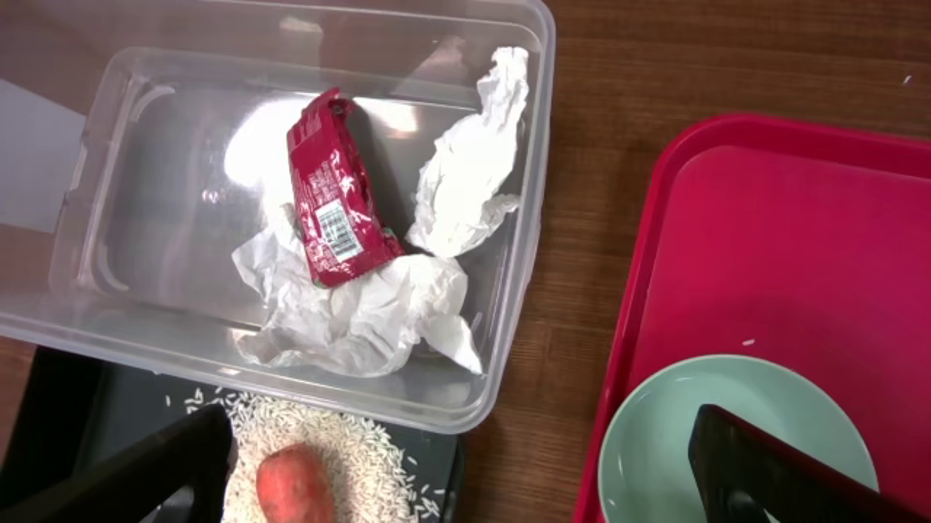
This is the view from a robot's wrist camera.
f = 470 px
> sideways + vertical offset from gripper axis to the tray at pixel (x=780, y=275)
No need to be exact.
Right by 18 centimetres / down by 5 centimetres.
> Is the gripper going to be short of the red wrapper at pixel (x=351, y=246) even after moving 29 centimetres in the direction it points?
No.
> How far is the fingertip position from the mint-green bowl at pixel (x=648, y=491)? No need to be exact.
Around 21 centimetres.
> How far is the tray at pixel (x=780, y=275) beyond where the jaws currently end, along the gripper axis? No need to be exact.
Around 16 centimetres.
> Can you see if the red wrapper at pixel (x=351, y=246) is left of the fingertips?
Yes.
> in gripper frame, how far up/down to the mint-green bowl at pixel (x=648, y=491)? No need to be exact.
Down by 16 centimetres.
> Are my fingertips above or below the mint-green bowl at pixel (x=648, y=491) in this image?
Above.
